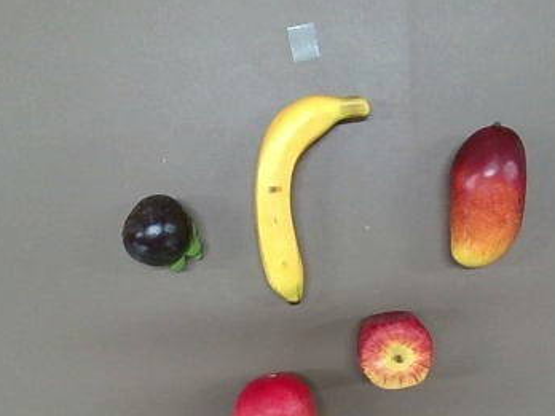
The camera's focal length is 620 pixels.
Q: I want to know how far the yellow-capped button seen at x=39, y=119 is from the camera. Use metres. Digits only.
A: yellow-capped button not visible
